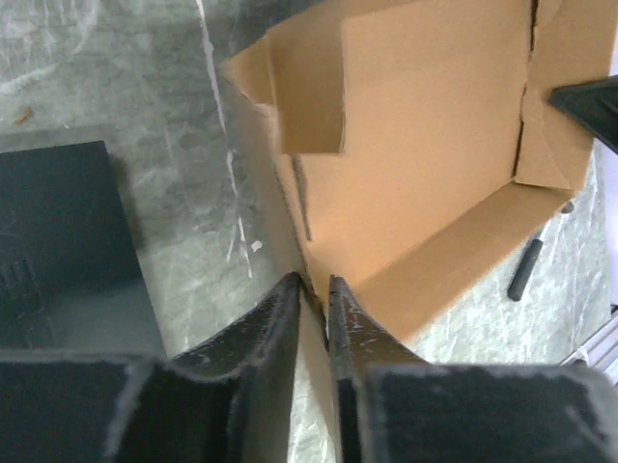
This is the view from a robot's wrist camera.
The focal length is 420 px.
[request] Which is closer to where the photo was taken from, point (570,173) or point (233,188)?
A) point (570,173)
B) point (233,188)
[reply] B
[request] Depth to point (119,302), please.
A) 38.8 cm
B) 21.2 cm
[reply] B
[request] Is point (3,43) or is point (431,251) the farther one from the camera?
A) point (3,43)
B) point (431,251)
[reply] B
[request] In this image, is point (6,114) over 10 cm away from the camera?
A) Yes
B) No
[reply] A
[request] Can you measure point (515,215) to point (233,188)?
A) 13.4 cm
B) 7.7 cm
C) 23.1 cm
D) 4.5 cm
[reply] C
